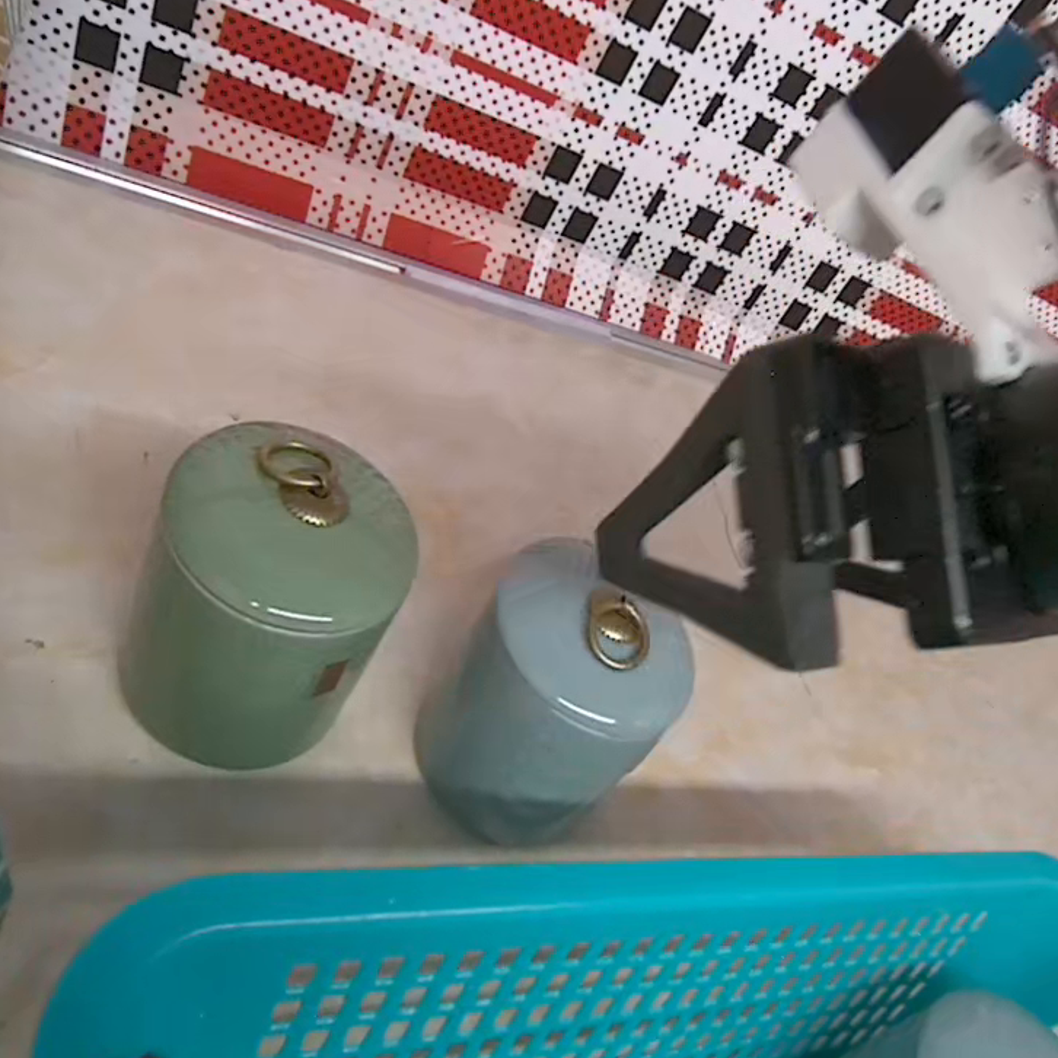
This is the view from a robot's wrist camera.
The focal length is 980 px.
1. If I tell someone standing where the camera is to look right of the grey canister @ (569, 691) to find the grey-green tea canister @ (287, 539), is that correct advice?
no
2. To get the grey-green tea canister @ (287, 539) sliding toward the grey canister @ (569, 691), which side of it do I hit, left or right, camera view?
left
